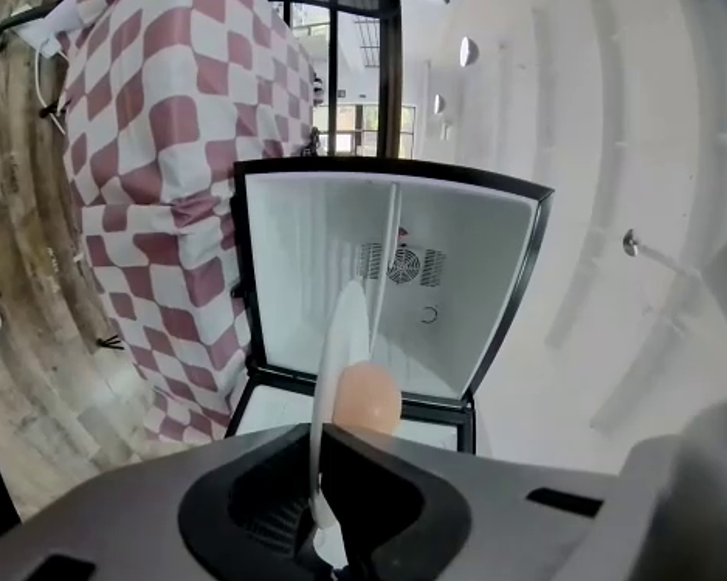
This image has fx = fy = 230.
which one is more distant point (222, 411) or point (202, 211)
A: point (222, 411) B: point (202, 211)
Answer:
A
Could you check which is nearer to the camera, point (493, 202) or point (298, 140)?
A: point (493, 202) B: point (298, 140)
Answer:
A
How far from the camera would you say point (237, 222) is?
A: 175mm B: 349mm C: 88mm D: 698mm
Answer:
B
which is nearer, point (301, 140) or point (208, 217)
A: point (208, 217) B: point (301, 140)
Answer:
A
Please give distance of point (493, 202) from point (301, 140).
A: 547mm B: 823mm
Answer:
A
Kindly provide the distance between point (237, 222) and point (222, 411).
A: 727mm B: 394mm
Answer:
B
